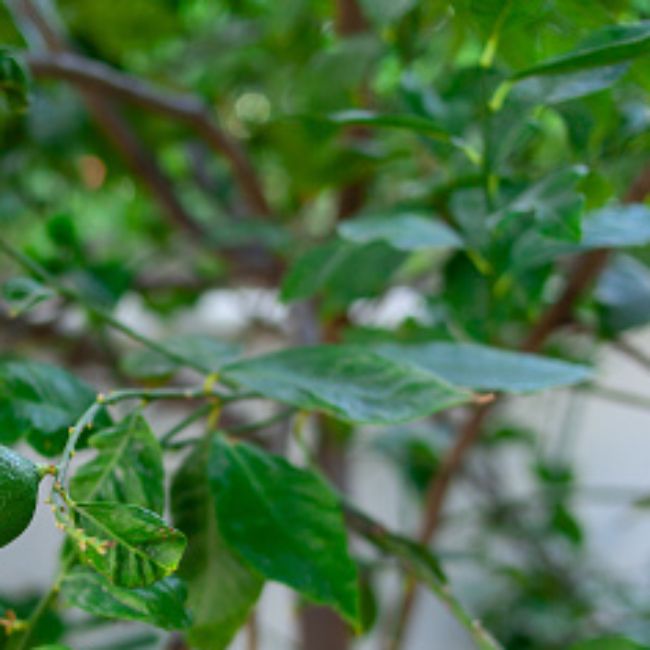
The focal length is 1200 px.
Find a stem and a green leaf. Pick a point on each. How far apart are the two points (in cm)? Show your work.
Stem: at (9, 246), depth ~ 48.3 cm
Green leaf: at (345, 384), depth ~ 44.6 cm
Offset across the image ~ 14.2 cm
Depth offset = 48.3 - 44.6 = 3.7 cm
Straight-line distance = sqrt(offset across the image**2 + depth offset**2) = sqrt(14.2**2 + 3.7**2) = 14.7 cm
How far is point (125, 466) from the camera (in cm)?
40.8
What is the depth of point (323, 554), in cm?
43.3
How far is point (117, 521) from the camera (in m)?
0.354
